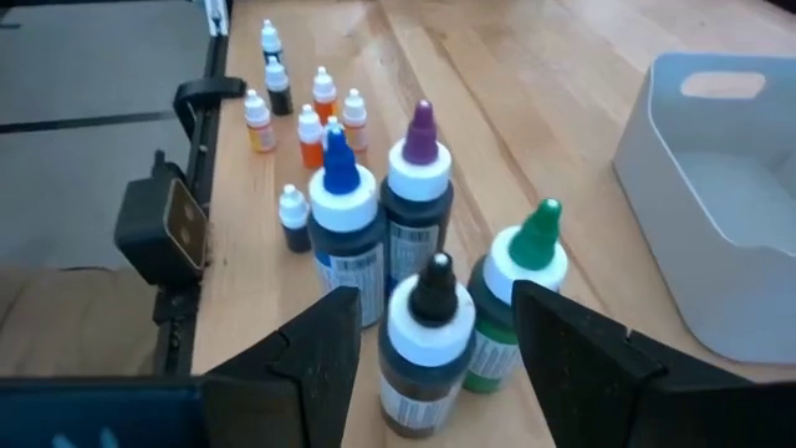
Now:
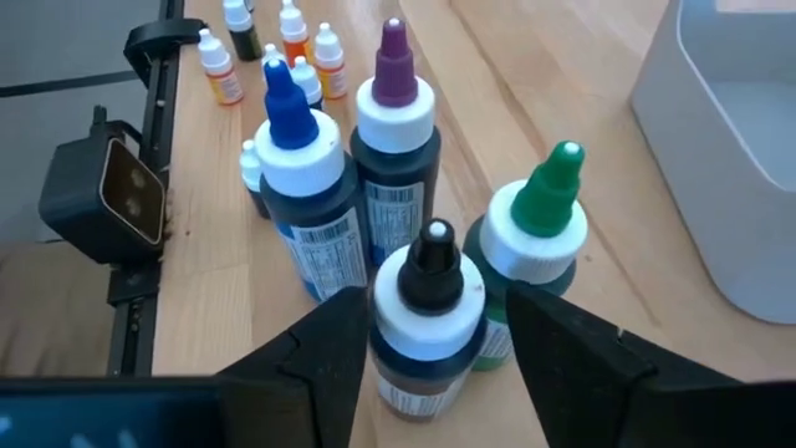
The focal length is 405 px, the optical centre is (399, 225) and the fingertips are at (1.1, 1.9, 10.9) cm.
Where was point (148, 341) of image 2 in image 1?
[187, 355]
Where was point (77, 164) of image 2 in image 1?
[146, 199]
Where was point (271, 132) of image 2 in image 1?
[325, 180]
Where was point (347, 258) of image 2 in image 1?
[371, 285]
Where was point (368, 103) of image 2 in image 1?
[398, 162]
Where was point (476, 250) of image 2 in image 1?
[481, 283]
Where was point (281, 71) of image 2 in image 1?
[340, 137]
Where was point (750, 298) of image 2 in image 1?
[718, 338]
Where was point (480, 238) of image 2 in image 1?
[484, 270]
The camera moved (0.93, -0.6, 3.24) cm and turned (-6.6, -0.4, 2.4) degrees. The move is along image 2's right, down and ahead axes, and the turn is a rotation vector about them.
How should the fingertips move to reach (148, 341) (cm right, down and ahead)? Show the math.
In image 1: (187, 355)
Lens distortion: small
With the camera's turn undone = (187, 355) rotated by (6.6, 0.4, -2.4) degrees = (201, 313)
Parallax in x = 201 − 148 = 53 px
Pixels from centre = 201 − 399 = -198 px
Depth = (focal length × move right − pixels from centre × move ahead) / parallax = (405 × 0.93 − (-198) × 3.24) / 53 = (376.65 − (-641.52)) / 53 = 1018.17 / 53 = 19.2 cm
Right of the camera ≈ -12.1 cm
Down from the camera ≈ 5.6 cm
From the fingertips = (right, down, depth) − fingertips = (-12.1, 5.6, 19.2) − (1.1, 1.9, 10.9) = (-13.2, 3.7, 8.3) cm
Between the fingers? no
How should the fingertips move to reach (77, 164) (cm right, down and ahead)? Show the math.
In image 1: (146, 199)
Lens distortion: small
With the camera's turn undone = (146, 199) rotated by (6.6, 0.4, -2.4) degrees = (145, 163)
Parallax in x = 145 − 77 = 68 px
Pixels from centre = 145 − 399 = -254 px
Depth = (focal length × move right − pixels from centre × move ahead) / parallax = (405 × 0.93 − (-254) × 3.24) / 68 = (376.65 − (-822.96)) / 68 = 1199.61 / 68 = 17.6 cm
Right of the camera ≈ -14.2 cm
Down from the camera ≈ -2.7 cm
From the fingertips = (right, down, depth) − fingertips = (-14.2, -2.7, 17.6) − (1.1, 1.9, 10.9) = (-15.3, -4.6, 6.7) cm
Between the fingers? no
